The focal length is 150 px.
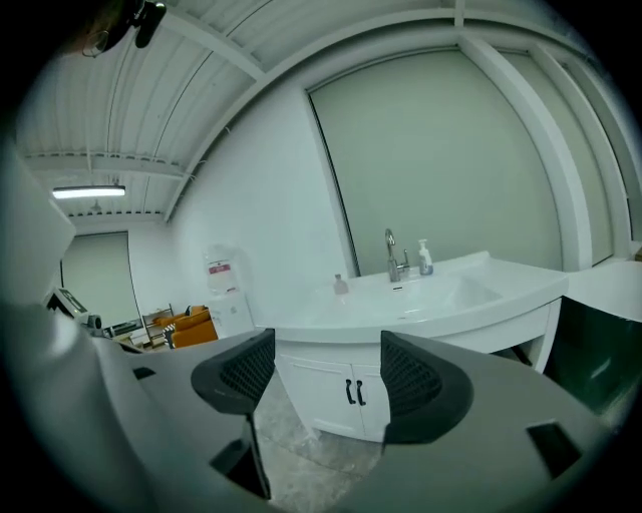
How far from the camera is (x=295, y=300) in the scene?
1.073 metres

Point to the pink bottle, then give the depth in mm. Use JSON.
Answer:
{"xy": [342, 284], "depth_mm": 802}

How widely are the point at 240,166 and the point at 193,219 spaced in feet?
4.760

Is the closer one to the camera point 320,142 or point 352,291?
point 352,291

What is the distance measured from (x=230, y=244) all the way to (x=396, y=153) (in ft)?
5.400

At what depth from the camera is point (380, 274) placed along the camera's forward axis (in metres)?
0.791

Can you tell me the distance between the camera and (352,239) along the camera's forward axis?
39.59 inches

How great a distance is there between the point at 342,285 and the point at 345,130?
112.8 cm

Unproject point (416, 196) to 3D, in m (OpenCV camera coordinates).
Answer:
(0.572, -0.356, 0.799)

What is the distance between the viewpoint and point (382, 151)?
2.826ft

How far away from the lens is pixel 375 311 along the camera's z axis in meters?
0.480

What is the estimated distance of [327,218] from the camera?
0.907 meters

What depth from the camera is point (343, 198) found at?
1013 millimetres

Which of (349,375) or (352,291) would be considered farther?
(352,291)

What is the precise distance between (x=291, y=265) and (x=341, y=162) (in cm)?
83.0

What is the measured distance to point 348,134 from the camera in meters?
0.952

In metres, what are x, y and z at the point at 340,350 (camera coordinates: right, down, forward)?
(0.053, 0.278, 0.400)

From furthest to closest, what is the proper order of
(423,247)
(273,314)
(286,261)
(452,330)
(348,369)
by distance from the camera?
(273,314)
(286,261)
(423,247)
(348,369)
(452,330)
